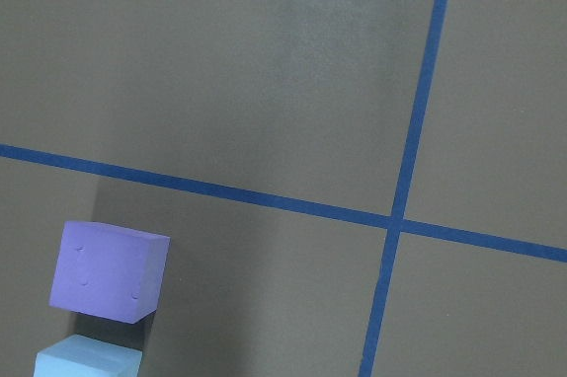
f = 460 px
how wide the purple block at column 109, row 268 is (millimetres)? 78 mm
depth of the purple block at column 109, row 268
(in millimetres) 312 mm
